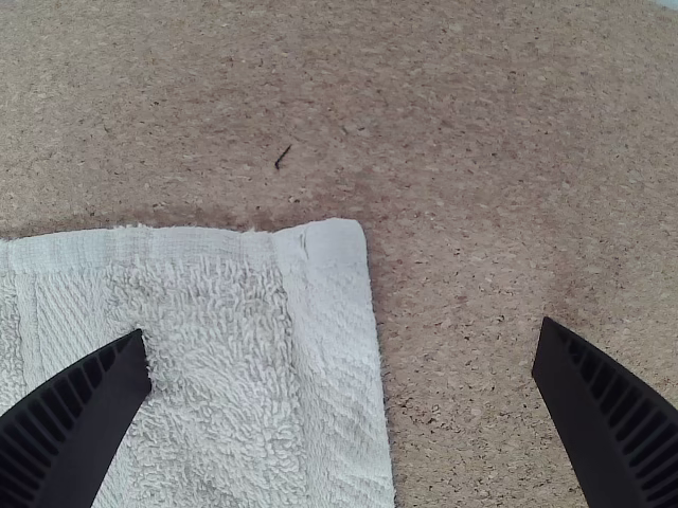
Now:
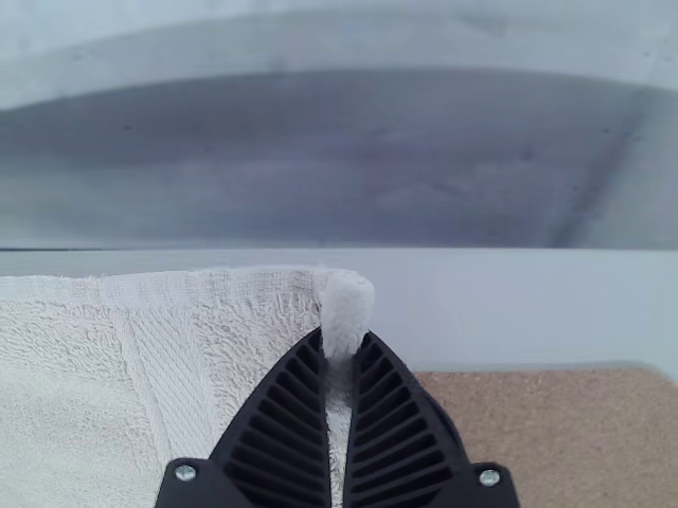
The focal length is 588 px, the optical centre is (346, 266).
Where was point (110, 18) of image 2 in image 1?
out of view
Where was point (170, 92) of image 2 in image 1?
out of view
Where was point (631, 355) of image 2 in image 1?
out of view
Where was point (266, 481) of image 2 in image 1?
on the gripper
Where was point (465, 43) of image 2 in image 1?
out of view
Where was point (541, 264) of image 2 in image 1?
out of view
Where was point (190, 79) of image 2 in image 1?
out of view
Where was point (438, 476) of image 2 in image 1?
on the gripper
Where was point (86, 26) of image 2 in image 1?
out of view
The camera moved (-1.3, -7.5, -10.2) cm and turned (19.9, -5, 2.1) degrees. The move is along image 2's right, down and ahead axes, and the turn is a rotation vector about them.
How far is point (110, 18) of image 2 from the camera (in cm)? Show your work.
Match in image 1: out of view, so can't triangulate
Depth ≈ 34.9 cm
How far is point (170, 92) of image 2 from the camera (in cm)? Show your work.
Match in image 1: out of view, so can't triangulate
Depth ≈ 42.1 cm
